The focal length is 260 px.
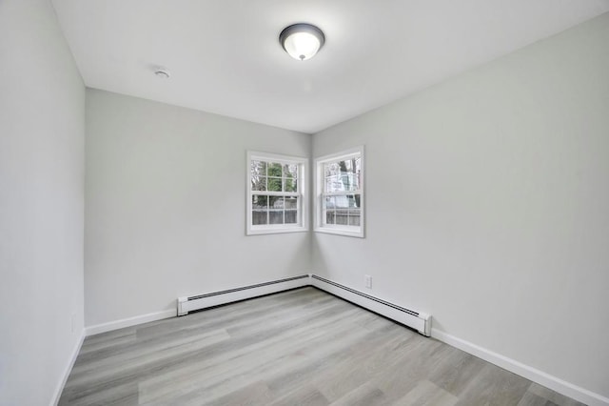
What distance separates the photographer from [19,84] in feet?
3.79

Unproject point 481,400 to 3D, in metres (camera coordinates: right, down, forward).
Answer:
(1.19, 1.32, 1.71)

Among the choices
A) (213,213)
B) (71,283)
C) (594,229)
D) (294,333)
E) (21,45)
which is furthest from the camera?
(213,213)

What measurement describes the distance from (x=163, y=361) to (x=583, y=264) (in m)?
3.20

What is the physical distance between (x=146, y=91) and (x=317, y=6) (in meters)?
2.07

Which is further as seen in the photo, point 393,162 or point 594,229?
point 393,162

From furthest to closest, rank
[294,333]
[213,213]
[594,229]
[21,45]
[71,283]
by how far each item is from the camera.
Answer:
[213,213]
[294,333]
[71,283]
[594,229]
[21,45]

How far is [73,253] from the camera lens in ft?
7.01

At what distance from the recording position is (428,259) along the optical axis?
2590 millimetres

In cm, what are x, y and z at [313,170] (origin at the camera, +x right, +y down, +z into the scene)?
(15, -53, 415)

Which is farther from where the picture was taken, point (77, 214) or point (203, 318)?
point (203, 318)

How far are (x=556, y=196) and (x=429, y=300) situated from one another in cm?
138

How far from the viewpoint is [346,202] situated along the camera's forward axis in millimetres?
3703

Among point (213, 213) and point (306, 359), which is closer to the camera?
point (306, 359)

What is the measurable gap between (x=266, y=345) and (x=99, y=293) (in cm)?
179

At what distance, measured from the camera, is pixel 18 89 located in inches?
45.2

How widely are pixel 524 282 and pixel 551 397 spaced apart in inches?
29.3

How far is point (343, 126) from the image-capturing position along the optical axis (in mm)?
3598

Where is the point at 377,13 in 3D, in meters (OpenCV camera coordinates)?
(0.47, -1.21, 1.64)

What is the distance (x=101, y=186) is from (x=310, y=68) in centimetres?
238

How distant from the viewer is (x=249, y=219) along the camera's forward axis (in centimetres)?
357

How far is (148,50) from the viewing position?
1998 mm

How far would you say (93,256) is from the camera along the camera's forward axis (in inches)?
101
